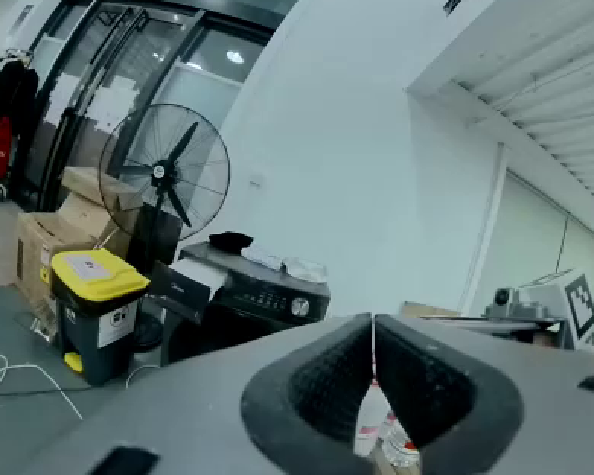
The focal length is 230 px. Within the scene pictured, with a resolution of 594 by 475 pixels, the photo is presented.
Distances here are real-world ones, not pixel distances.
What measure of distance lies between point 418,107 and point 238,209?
5.321ft

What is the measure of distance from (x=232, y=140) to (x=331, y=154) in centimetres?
71.6

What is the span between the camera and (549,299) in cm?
12.9

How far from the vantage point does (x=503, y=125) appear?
139.0 centimetres

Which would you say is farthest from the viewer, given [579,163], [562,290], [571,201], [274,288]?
[571,201]

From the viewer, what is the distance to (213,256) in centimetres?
96.3

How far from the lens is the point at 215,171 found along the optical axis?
1384mm

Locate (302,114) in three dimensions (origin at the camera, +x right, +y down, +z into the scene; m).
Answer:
(0.001, -0.885, 1.551)

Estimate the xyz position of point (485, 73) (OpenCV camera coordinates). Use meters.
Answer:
(1.401, -1.283, 1.096)

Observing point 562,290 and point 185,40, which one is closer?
point 562,290

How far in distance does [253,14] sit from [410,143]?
198.1 centimetres

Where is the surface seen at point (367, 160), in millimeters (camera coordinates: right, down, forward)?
(503, -565, 1564)

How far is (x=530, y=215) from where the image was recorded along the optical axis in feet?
5.545

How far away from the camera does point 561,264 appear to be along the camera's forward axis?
1729 mm

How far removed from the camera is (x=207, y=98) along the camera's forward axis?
1.909 meters

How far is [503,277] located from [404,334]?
264.6 cm

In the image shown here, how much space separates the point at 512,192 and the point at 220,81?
10.402 ft

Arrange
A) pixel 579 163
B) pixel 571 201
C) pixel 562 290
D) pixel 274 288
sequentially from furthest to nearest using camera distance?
pixel 571 201 > pixel 579 163 > pixel 274 288 > pixel 562 290

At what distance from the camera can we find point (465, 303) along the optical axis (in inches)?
63.73

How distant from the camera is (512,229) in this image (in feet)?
5.605

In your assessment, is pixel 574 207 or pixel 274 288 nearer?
pixel 274 288

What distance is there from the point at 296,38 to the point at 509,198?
2.594 metres
